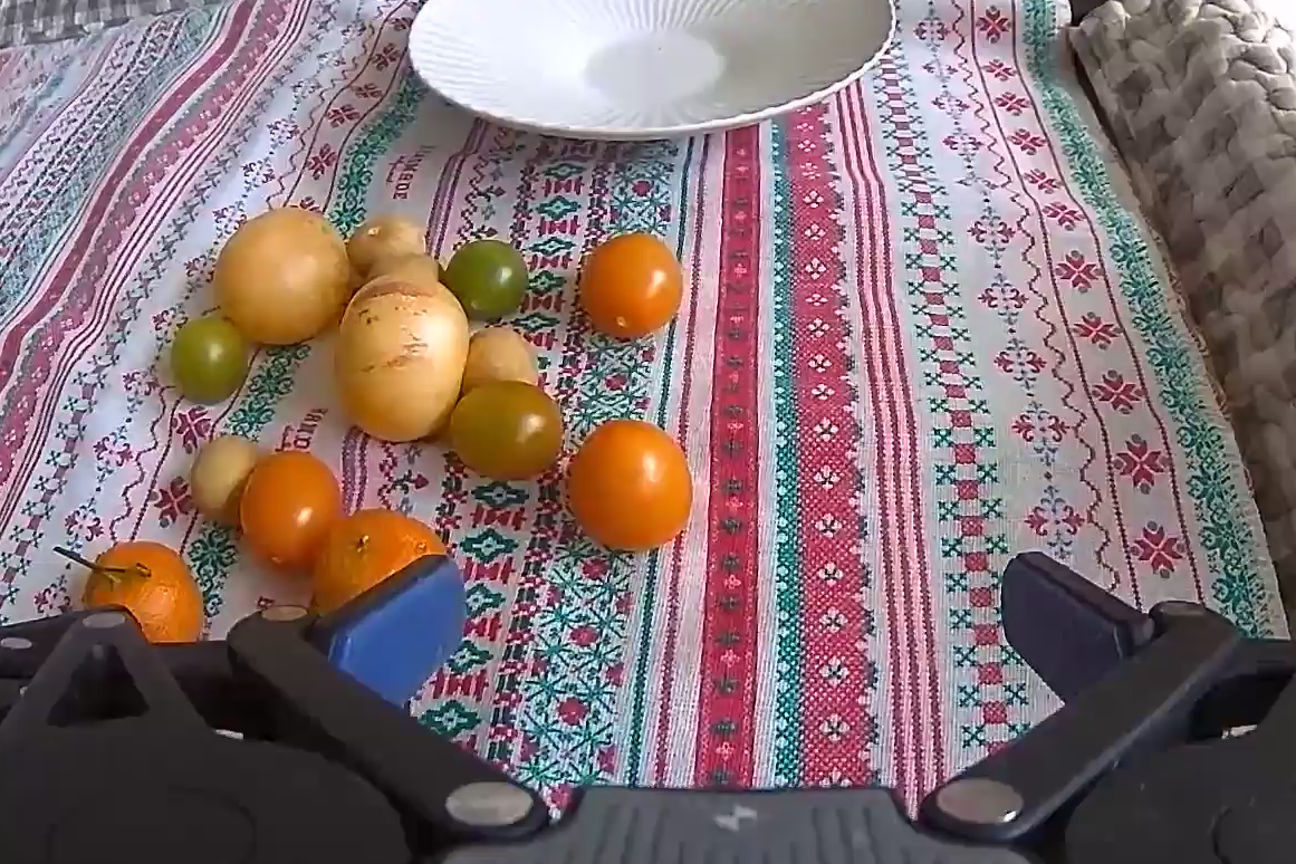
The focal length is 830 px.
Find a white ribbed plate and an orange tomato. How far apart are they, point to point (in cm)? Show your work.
White ribbed plate: pixel (673, 25), depth ≈ 38.1 cm
Orange tomato: pixel (630, 473), depth ≈ 20.6 cm
Gap across the image ≈ 19.4 cm
Depth gap = 38.1 − 20.6 = 17.5 cm
Distance = √(gap across the image² + depth gap²) = √(19.4² + 17.5²) = 26.1 cm
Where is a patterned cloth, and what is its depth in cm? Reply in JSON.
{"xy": [928, 362], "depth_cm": 25.9}
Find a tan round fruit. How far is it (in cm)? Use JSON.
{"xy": [282, 281], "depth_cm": 25.1}
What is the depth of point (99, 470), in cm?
22.3
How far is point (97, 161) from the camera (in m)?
0.335
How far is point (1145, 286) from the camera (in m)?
0.279
